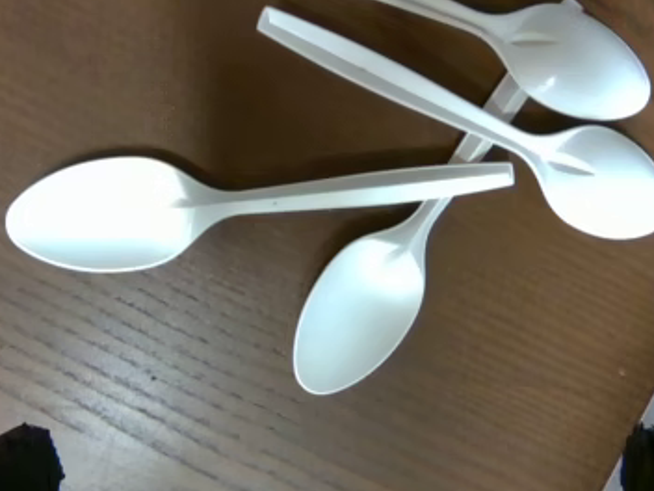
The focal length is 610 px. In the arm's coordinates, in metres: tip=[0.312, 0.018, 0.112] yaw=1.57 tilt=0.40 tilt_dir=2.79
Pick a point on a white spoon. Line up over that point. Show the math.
White spoon: pixel (112, 216)
Going straight down, the gripper lands at: (281, 312)
Error right in the picture ≈ -0.056 m
Error up in the picture ≈ 0.034 m
Picture right, in the arm's axes = (cos(yaw), sin(yaw)) = (cos(1.57), sin(1.57)) = (0.001, 1.000)
Picture up, in the arm's axes = (-sin(yaw), cos(yaw)) = (-1.000, 0.001)
Move = error right × picture right + error up × picture up = -0.056 × (0.001, 1.000) + 0.034 × (-1.000, 0.001) = (-0.034, -0.056) m
Goal = tip + move = (0.312, 0.018) + (-0.034, -0.056) = (0.278, -0.038) m
Length of the move = √((-0.034)² + (-0.056)²) = 0.066 m
Lined up already (within 0.02 m)? 0.066 ≥ 0.02, so no
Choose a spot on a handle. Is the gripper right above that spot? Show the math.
Handle: pixel (400, 186)
Going straight down, the gripper lands at: (281, 312)
Error right in the picture ≈ 0.040 m
Error up in the picture ≈ 0.045 m
Picture right, in the arm's axes = (cos(yaw), sin(yaw)) = (cos(1.57), sin(1.57)) = (0.001, 1.000)
Picture up, in the arm's axes = (-sin(yaw), cos(yaw)) = (-1.000, 0.001)
Move = error right × picture right + error up × picture up = 0.040 × (0.001, 1.000) + 0.045 × (-1.000, 0.001) = (-0.045, 0.040) m
Goal = tip + move = (0.312, 0.018) + (-0.045, 0.040) = (0.267, 0.058) m
Length of the move = √((-0.045)² + 0.040²) = 0.060 m
Lined up (within 0.02 m)? 0.060 ≥ 0.02, so no
